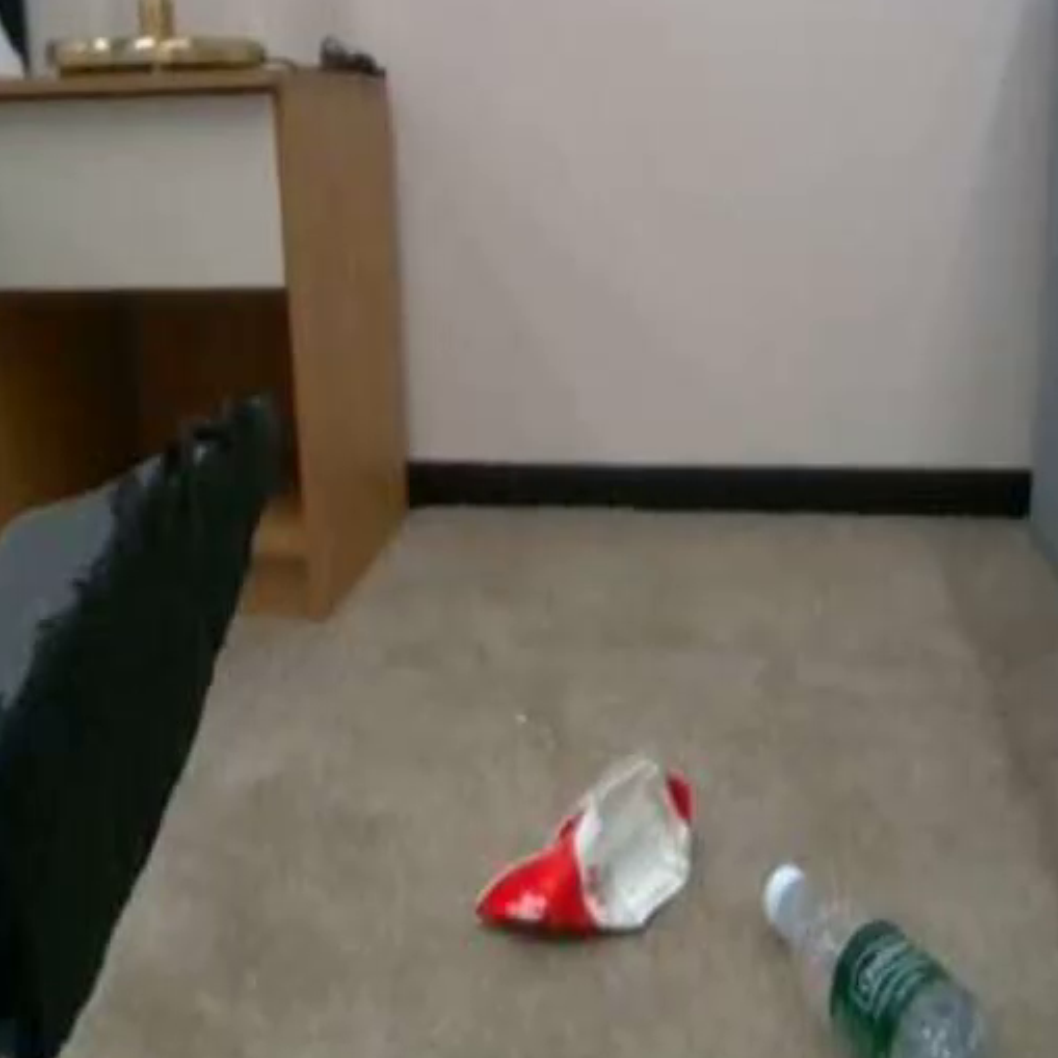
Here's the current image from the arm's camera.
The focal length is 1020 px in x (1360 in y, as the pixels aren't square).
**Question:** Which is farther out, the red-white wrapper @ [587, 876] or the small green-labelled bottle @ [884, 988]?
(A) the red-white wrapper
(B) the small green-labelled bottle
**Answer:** A

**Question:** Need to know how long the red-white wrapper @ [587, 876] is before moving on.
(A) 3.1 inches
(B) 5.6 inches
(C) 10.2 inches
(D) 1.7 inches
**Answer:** B

